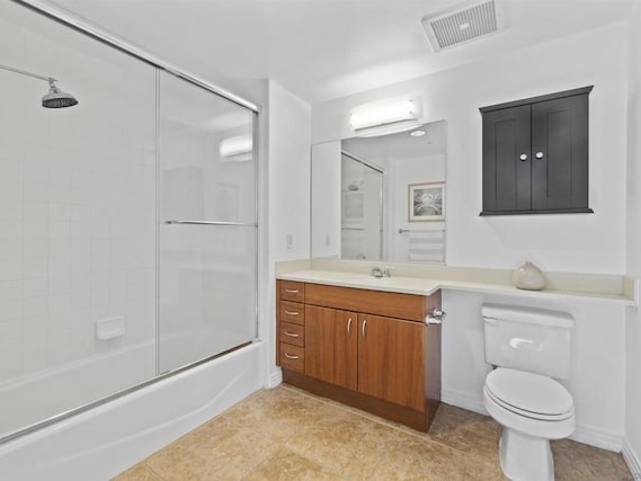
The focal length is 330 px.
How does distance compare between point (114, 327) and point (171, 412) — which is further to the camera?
point (114, 327)

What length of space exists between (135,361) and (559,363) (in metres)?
2.67

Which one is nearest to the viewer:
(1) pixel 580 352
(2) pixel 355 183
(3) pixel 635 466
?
(3) pixel 635 466

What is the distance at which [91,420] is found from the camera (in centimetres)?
152

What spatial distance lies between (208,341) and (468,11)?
2559 millimetres

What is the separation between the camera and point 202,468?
1663 millimetres

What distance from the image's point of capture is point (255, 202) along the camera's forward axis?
257 cm

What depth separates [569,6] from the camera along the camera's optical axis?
1.69 metres

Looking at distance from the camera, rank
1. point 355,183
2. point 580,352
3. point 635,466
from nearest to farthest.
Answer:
point 635,466
point 580,352
point 355,183

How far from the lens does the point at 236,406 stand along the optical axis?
89.5 inches

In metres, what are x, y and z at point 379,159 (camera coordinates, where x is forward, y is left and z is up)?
(2.62, -0.47, 0.65)

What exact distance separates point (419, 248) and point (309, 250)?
3.20ft

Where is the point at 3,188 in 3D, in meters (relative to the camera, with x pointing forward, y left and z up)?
(1.82, 1.80, 0.30)

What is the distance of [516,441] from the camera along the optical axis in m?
1.64

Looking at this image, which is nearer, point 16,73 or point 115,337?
point 16,73

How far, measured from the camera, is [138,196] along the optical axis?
2.46 m

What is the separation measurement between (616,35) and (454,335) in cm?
198

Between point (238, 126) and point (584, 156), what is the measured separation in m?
2.28

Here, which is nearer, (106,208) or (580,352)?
(580,352)

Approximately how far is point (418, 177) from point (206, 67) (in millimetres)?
1711

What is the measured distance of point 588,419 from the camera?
190cm

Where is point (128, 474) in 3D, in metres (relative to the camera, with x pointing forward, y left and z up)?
(1.60, 0.95, -1.16)

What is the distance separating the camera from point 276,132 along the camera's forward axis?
258cm
